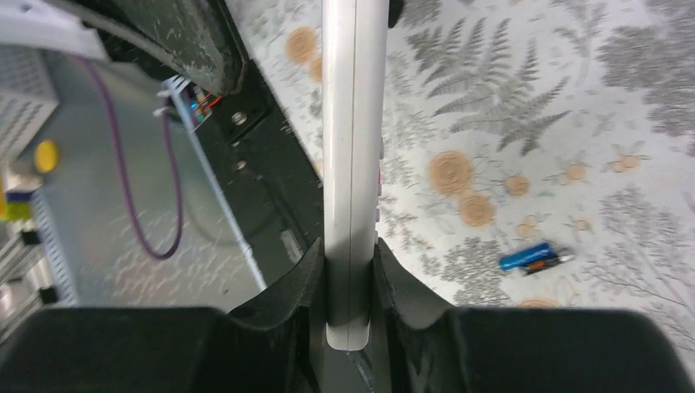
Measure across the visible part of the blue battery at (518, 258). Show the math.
Physical span ≈ 4.2 cm
Opposite edges: (500, 263), (552, 249)
Span in the image = √((552 - 500)² + (263 - 249)²) = 54 px
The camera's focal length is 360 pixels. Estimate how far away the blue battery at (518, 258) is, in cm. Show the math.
Distance = focal length · physical span / span in the image = 360 · 4.2 / 54 = 28.0 cm
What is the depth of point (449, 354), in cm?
3.3
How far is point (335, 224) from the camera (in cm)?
10.9
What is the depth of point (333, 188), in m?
0.104
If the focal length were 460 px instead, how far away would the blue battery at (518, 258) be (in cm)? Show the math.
Distance = focal length · physical span / span in the image = 460 · 4.2 / 54 = 35.8 cm
